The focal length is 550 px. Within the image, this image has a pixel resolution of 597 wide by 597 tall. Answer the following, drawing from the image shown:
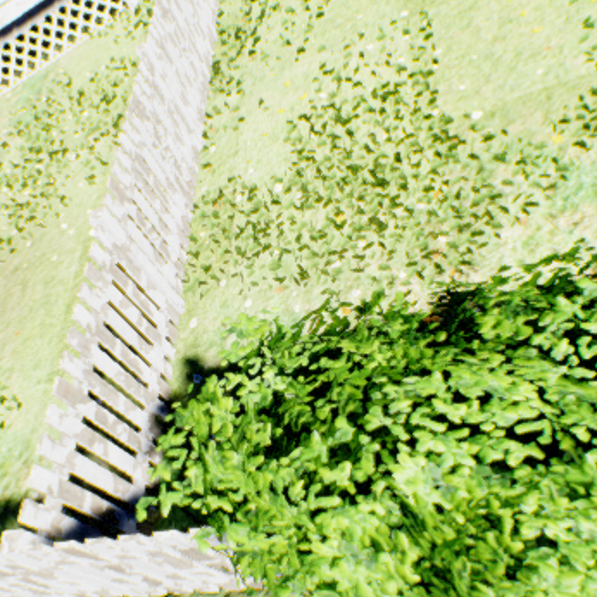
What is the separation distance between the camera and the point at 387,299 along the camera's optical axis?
4.47m

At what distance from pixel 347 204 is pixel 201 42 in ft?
12.8

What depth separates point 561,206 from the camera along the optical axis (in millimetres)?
4448

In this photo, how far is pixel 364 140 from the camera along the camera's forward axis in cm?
576

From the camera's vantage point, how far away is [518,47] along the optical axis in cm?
577

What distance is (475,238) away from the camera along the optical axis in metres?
4.54

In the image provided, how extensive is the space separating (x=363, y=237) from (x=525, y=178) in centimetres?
136

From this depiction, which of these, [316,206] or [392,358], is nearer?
[392,358]

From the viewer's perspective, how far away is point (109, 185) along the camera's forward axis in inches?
176

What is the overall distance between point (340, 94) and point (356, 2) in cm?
194

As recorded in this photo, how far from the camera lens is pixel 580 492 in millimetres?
1607

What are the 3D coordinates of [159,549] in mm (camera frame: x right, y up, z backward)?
(-694, -1253, -2608)

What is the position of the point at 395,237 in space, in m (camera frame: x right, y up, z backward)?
(0.81, 0.50, -4.84)

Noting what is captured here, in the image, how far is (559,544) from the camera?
1.52 meters

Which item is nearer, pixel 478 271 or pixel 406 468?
pixel 406 468

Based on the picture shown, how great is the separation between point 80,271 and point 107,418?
9.80ft

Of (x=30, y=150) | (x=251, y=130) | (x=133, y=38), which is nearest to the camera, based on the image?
(x=251, y=130)

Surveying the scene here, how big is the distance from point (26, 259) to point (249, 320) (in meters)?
5.30

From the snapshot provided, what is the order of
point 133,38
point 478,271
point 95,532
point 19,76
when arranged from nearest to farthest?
point 95,532 < point 478,271 < point 133,38 < point 19,76

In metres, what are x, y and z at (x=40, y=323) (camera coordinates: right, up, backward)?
(-2.85, -0.29, -5.88)

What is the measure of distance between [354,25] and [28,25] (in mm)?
6314

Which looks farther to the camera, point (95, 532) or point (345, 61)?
point (345, 61)

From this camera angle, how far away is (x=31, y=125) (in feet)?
29.8
